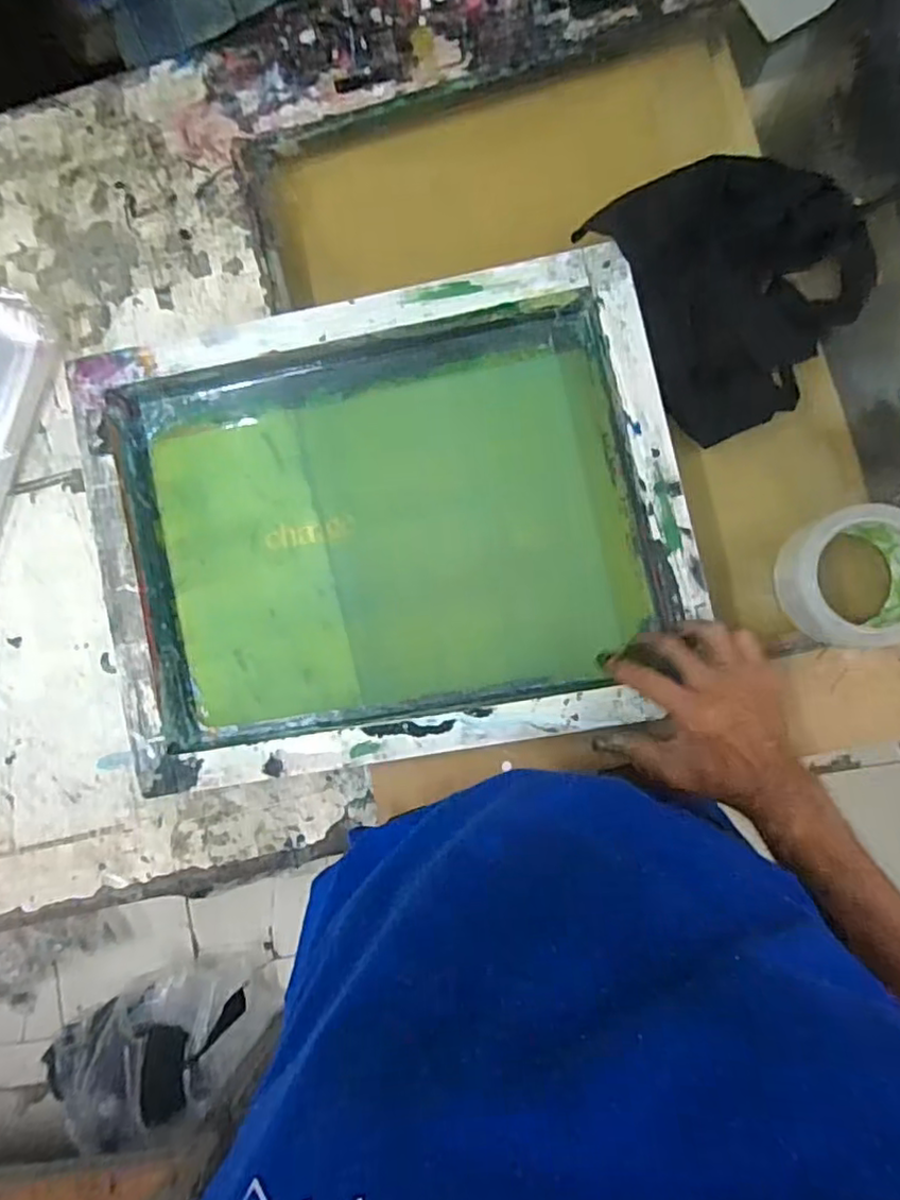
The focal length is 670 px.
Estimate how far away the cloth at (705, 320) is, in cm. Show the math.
Edge pixels: (646, 335), (865, 213)
Physical size ~ 19.7 cm
Apparent size = sqrt((865 - 646)**2 + (335 - 213)**2) = 251 px
Depth = focal length * physical size / apparent size = 670 * 19.7 / 251 = 52.6 cm
